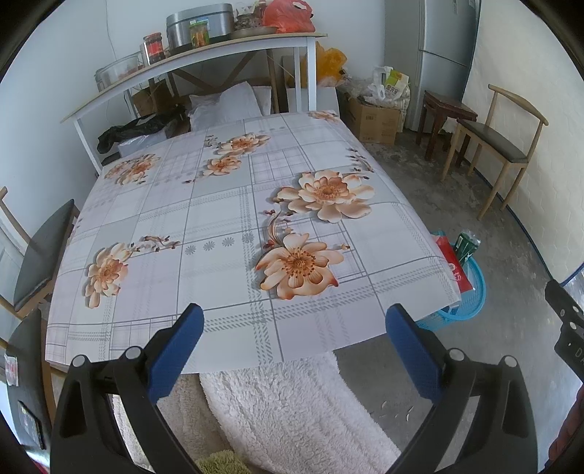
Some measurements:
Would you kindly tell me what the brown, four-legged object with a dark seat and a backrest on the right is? It is a chair.
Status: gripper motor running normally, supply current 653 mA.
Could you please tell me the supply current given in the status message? The supply current is 653 mA.
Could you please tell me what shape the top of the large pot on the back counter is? The top of the pot is round.
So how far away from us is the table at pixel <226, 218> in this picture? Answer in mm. ~290 millimetres
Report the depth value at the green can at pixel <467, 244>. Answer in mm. ~481 millimetres
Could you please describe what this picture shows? The picture shows a room with a table under a floral-patterned cover, chairs on both sides, a cluttered shelf or counter at the back, a blue basket on the grey floor, and dark gripper fingers in the foreground.
